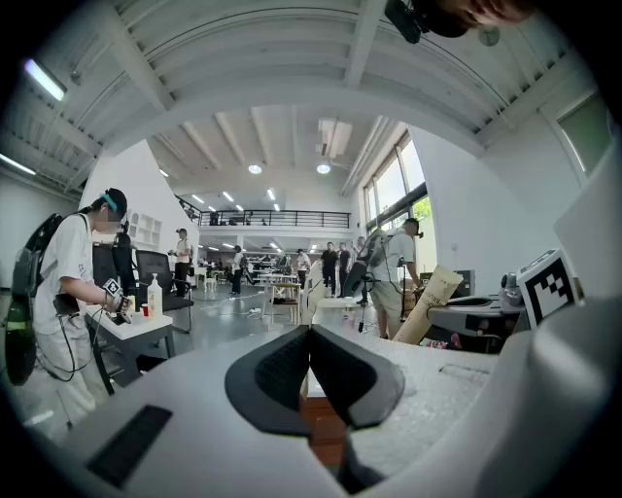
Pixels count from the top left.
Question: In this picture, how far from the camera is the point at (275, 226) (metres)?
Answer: Approximately 6.34 m.

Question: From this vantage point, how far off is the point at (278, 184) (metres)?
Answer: Approximately 6.68 m.

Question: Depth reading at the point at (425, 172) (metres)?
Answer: Approximately 2.31 m.

